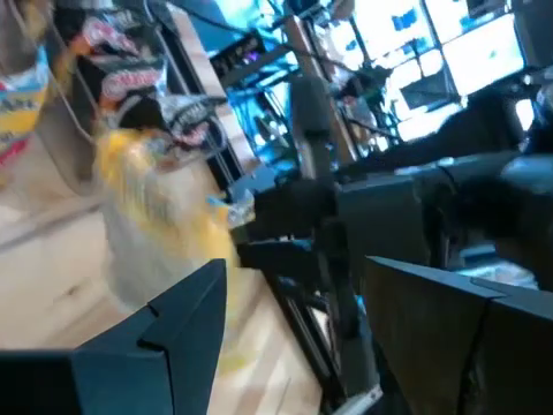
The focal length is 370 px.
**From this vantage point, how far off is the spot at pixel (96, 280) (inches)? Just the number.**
14.0

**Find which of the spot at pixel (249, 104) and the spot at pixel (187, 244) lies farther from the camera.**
spot at pixel (249, 104)

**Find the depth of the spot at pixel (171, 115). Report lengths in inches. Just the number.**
13.8

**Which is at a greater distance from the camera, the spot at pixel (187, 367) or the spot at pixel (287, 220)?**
spot at pixel (287, 220)

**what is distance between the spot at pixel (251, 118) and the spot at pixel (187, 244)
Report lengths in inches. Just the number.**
89.2

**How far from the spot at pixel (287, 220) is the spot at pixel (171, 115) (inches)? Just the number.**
7.5

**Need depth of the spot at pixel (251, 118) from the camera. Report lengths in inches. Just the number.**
95.4

